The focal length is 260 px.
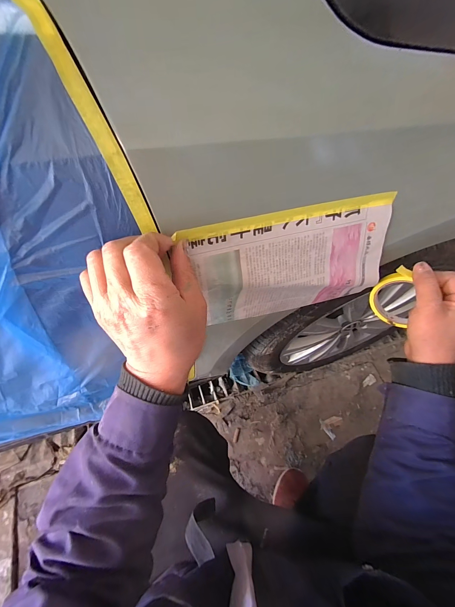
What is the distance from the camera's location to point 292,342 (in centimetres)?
69.0

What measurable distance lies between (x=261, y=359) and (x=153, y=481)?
448mm

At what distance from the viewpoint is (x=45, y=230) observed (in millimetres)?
220

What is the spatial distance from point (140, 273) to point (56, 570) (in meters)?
0.266

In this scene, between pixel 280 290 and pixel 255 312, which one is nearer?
pixel 280 290

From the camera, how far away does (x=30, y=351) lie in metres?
0.305

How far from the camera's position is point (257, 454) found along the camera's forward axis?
2.721 ft

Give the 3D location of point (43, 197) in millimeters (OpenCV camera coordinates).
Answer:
(-145, -83, 206)

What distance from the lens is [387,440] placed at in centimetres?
36.1

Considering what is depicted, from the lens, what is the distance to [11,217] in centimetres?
20.5

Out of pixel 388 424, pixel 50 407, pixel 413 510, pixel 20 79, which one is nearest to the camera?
pixel 20 79

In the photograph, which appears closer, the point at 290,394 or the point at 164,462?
the point at 164,462

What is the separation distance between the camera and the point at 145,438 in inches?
9.84

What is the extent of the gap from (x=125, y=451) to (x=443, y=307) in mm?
407

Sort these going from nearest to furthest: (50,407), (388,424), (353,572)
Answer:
(353,572), (388,424), (50,407)

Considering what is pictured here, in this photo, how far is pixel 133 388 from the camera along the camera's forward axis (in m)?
0.254

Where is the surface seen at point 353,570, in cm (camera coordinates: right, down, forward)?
(11.5, 24.3, 23.9)

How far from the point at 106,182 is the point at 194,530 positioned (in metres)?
0.492

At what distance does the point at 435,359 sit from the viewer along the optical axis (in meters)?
0.340

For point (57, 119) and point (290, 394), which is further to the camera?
point (290, 394)

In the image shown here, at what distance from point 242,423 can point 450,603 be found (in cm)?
66.1

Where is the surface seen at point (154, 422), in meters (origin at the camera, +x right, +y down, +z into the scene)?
(-0.070, 0.113, 0.251)

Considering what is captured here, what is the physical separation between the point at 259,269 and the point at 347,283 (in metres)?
0.139
